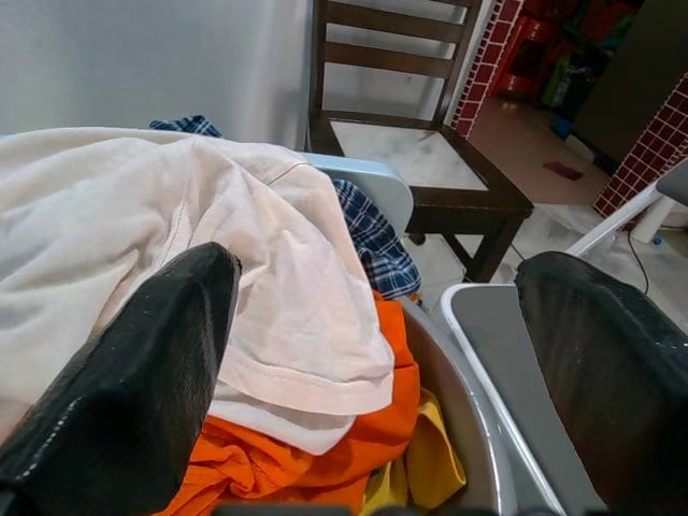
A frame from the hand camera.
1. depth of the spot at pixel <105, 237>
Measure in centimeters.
15.5cm
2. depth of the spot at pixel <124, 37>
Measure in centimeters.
90.7cm
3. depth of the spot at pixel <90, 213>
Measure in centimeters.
15.6cm
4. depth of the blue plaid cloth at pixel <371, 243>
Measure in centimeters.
37.6cm
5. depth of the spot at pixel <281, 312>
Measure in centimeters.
18.7cm
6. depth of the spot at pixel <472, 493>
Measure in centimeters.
26.0cm
